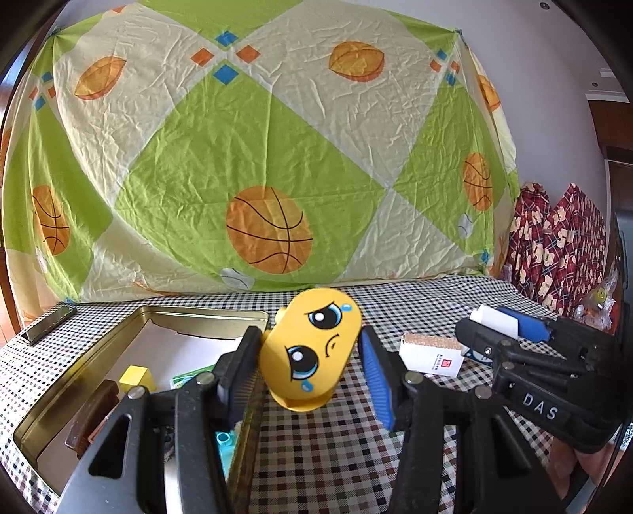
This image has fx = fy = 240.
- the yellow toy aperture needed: 3.8 cm
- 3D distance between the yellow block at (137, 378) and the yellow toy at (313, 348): 19.3 cm
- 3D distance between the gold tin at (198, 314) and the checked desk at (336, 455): 24.0 cm
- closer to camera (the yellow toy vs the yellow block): the yellow toy
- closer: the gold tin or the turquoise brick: the turquoise brick
